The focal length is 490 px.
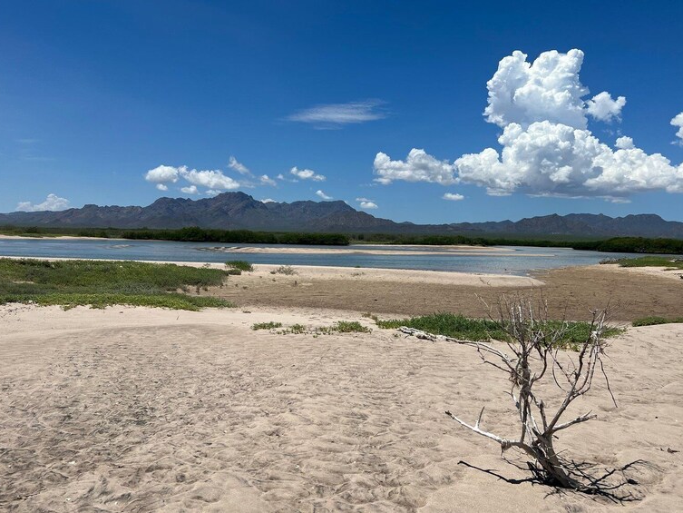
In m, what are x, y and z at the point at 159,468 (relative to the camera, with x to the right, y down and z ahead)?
(-1.81, 2.11, 4.87)

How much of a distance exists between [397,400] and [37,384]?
17.7ft

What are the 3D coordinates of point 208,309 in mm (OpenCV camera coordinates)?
(-4691, 1859, 17294)

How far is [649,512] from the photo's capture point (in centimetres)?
428

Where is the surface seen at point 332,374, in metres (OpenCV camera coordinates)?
(-0.15, 2.02, 8.39)

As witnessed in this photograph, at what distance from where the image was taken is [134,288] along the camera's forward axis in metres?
21.3

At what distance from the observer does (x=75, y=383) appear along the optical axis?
24.6ft

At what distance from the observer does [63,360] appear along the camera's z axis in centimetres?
881

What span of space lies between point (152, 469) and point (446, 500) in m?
2.85

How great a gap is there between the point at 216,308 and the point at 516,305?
14140mm

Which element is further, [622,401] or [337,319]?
[337,319]

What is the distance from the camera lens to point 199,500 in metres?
4.27

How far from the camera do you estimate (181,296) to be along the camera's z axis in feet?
64.6

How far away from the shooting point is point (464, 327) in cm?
1274

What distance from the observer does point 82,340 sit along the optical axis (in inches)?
413

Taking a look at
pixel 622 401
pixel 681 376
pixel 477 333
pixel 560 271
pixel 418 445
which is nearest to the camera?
pixel 418 445

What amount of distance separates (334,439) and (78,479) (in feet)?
8.58

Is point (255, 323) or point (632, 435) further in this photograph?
point (255, 323)

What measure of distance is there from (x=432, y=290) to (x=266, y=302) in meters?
10.2

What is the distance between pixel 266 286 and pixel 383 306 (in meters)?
8.26

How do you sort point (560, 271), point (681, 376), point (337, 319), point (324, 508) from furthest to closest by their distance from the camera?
1. point (560, 271)
2. point (337, 319)
3. point (681, 376)
4. point (324, 508)

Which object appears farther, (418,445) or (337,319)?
(337,319)

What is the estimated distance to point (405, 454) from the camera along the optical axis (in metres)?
5.36
